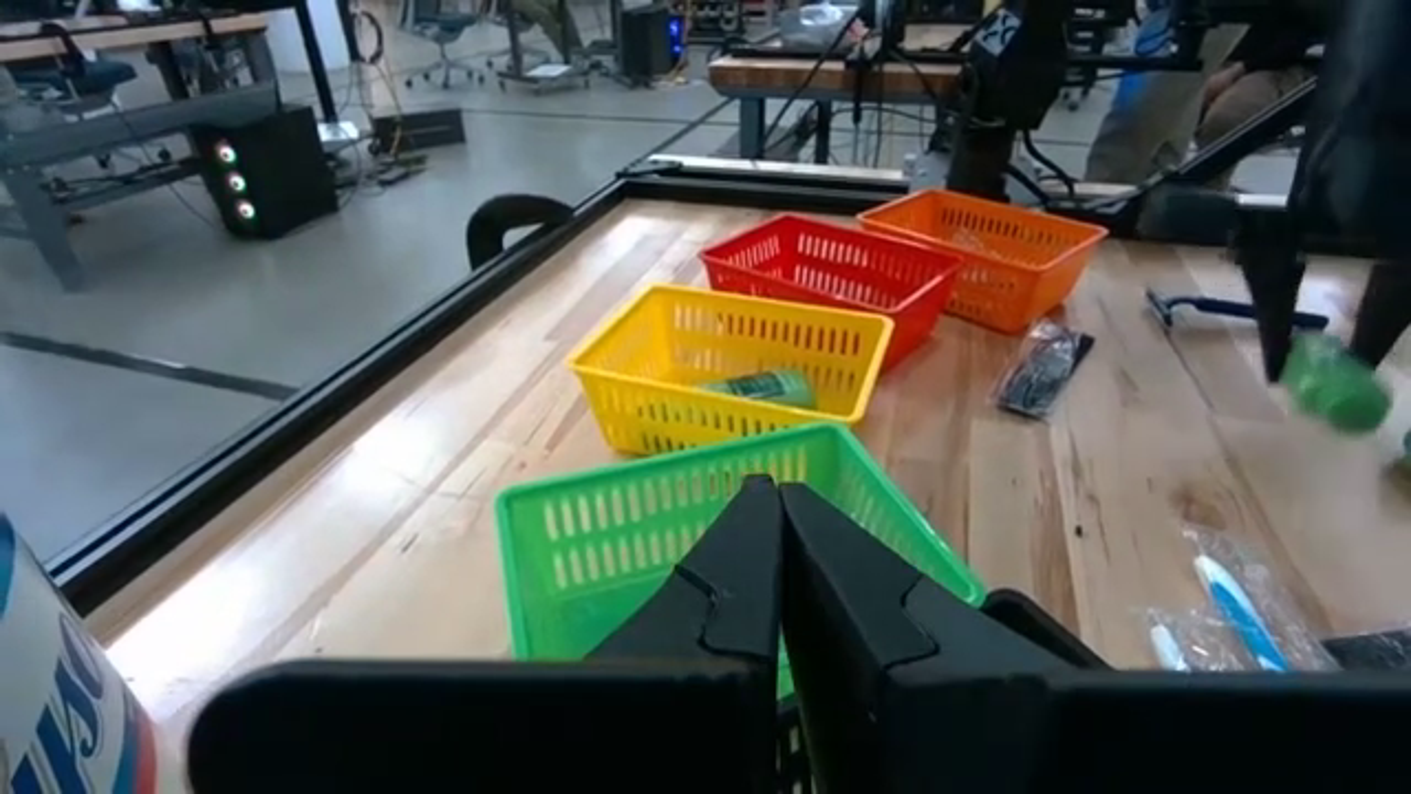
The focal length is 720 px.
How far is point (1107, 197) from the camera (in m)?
0.784
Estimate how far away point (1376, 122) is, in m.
0.332
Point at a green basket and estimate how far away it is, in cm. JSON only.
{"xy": [600, 528], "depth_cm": 33.5}
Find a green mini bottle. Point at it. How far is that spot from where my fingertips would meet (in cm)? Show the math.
Where the fingertips would meet: at (776, 528), depth ≈ 11.0 cm
Green mini bottle: at (1334, 387), depth ≈ 36.5 cm
Ahead = object depth - fingertip depth = 36.5 - 11.0 = 25.5 cm
Right of the fingertips ≈ 31.3 cm
Down from the fingertips ≈ -2.7 cm
Total distance = √(ahead² + right² + down²) = √(25.5² + 31.3² + (-2.7)²) = 40.5 cm
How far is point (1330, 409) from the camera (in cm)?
36.5
